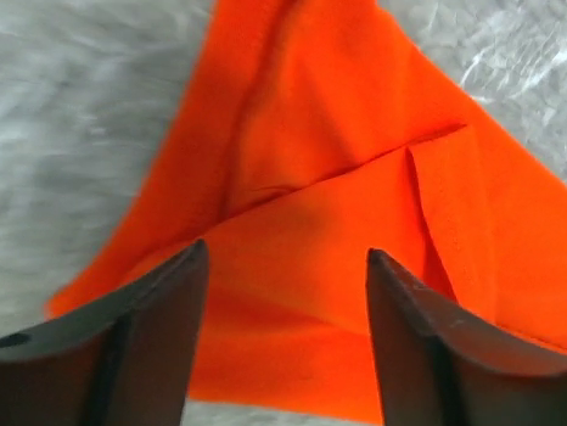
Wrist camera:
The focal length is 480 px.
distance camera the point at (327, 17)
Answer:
0.185 m.
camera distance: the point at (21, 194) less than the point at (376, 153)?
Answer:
Yep.
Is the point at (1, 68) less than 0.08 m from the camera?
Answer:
Nope.
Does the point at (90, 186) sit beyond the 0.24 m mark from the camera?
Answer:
Nope.
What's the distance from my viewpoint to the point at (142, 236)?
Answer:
0.201 m.
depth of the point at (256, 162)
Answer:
0.200 m.
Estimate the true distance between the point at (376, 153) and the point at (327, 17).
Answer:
0.067 m.
